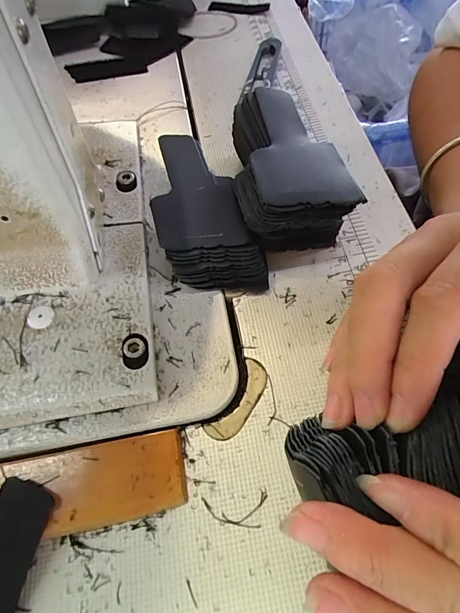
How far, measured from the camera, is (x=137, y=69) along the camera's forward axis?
0.285m

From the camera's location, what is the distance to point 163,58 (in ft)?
0.977

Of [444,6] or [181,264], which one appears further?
[444,6]

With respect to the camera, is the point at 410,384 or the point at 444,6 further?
the point at 444,6

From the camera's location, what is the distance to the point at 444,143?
220mm

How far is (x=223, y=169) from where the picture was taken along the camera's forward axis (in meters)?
0.244

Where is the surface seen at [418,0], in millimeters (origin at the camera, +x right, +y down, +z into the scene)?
(358, -582, 639)

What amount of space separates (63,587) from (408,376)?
157 mm

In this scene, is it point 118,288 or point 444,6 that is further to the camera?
point 444,6

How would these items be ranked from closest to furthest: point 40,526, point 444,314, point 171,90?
point 444,314
point 40,526
point 171,90

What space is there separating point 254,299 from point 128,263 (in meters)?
0.071

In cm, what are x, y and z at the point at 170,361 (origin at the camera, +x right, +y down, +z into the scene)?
(-2.9, 2.7, 17.9)

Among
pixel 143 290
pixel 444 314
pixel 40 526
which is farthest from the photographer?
pixel 143 290

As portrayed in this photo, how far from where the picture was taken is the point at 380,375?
4.54 inches

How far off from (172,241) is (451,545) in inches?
6.08

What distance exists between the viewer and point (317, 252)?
0.206m

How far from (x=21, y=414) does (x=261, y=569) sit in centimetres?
11.8

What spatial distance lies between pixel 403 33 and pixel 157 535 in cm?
83.1

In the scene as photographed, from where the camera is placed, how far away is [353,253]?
203mm

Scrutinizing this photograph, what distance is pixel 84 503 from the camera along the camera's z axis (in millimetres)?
154

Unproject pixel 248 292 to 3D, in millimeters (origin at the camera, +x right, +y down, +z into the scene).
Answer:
(10, -8, 199)

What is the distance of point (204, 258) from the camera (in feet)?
0.603

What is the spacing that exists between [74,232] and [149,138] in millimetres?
121
